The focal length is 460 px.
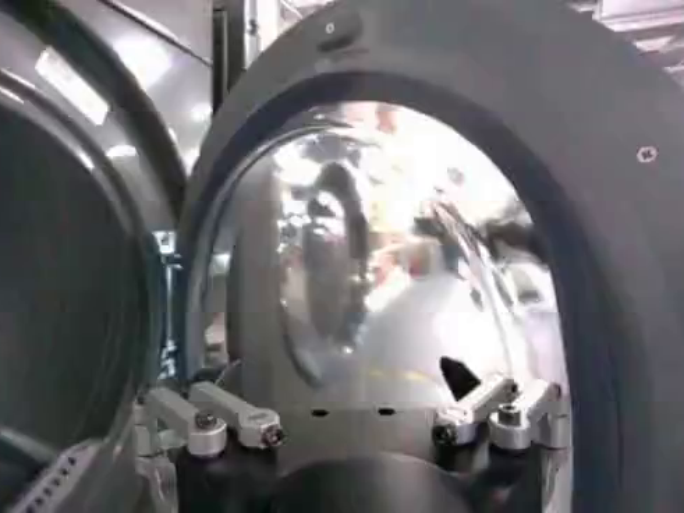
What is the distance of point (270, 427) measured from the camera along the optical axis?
13.7cm

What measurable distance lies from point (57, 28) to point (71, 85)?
47mm

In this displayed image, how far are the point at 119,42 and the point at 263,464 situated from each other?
46.2 centimetres

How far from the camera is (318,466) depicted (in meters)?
0.131

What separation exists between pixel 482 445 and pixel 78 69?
0.455 metres

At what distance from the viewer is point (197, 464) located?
0.132 m

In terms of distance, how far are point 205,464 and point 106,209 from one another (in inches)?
15.81

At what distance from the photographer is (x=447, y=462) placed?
13.5 centimetres

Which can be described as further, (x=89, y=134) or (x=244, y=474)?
(x=89, y=134)

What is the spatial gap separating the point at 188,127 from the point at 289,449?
0.512 meters

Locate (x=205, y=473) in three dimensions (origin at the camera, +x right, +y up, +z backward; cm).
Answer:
(-3.9, -6.2, -12.9)

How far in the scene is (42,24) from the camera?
37.9 cm

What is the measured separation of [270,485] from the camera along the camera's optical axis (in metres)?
0.125

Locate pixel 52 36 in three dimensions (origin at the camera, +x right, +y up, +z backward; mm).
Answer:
(-252, 191, -390)

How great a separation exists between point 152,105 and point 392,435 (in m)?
0.462

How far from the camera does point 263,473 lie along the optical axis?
0.424 feet

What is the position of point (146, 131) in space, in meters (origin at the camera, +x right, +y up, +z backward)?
(-0.210, 0.134, -0.488)

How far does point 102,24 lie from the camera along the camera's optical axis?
16.79 inches

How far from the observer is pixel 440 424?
5.68 inches
